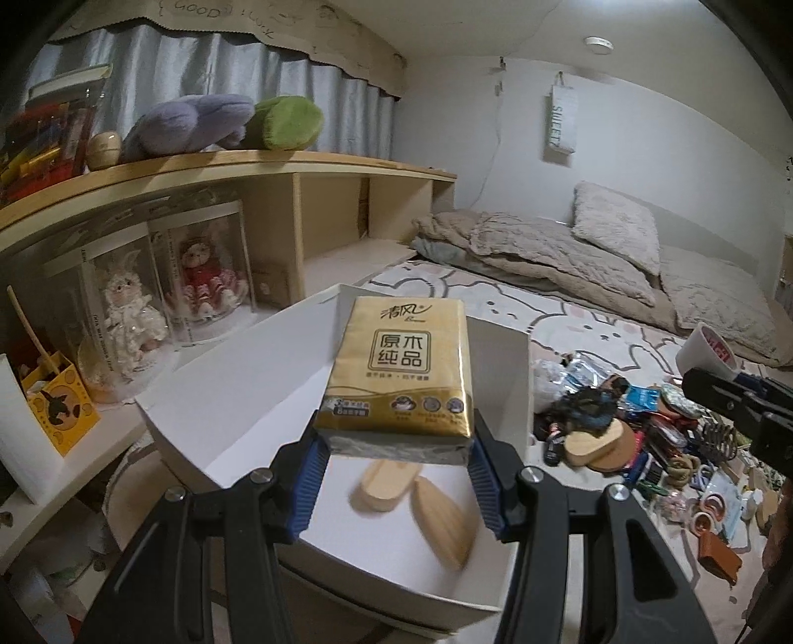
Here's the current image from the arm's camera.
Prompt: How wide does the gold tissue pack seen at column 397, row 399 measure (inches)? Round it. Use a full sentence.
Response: Width-wise, the gold tissue pack seen at column 397, row 399 comes in at 2 in.

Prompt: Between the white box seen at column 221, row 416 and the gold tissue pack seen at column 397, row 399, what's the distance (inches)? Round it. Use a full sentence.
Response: The straight-line distance between the white box seen at column 221, row 416 and the gold tissue pack seen at column 397, row 399 is 9 in.

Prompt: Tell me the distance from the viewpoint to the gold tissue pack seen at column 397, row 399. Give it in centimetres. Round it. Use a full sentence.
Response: The estimated depth of the gold tissue pack seen at column 397, row 399 from the camera is 10 cm.

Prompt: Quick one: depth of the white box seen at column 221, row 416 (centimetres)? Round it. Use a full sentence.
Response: The white box seen at column 221, row 416 has a depth from the camera of 26 cm.

